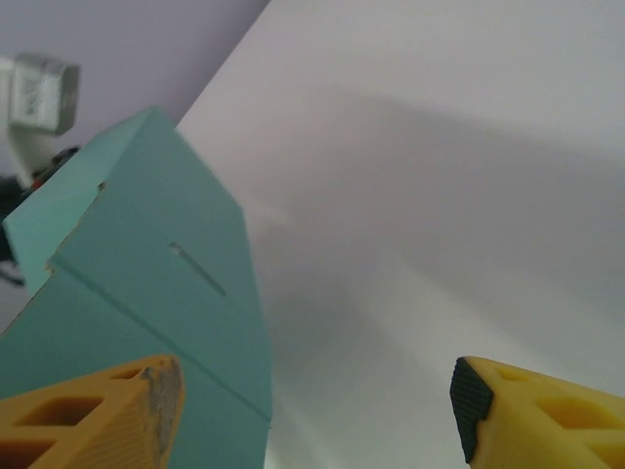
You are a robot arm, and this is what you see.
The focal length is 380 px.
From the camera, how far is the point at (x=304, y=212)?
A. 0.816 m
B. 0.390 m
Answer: B.
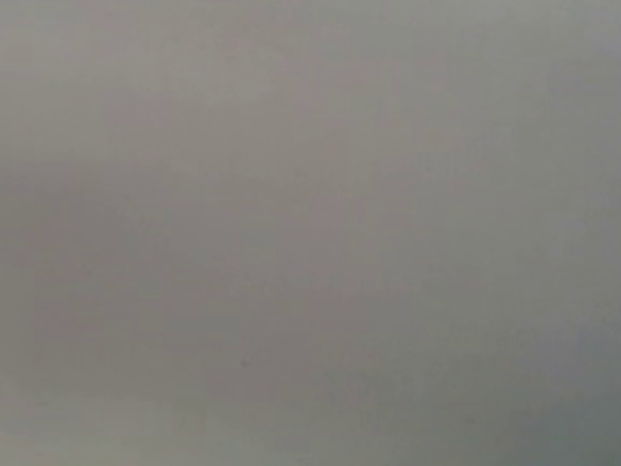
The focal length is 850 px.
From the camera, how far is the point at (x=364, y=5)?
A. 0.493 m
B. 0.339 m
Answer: B.
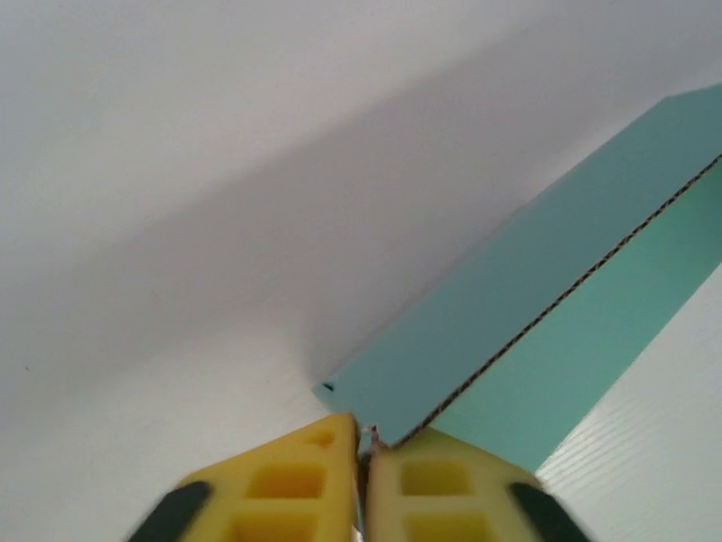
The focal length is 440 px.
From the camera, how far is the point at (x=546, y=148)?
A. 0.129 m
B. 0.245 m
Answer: B.
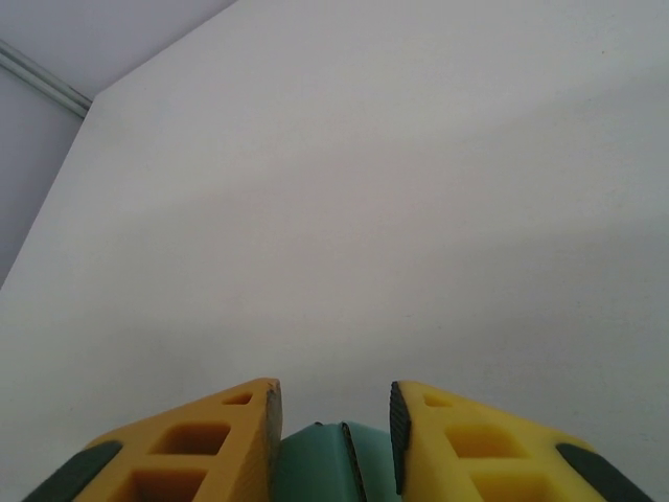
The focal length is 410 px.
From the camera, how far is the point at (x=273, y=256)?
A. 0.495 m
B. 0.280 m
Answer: B.
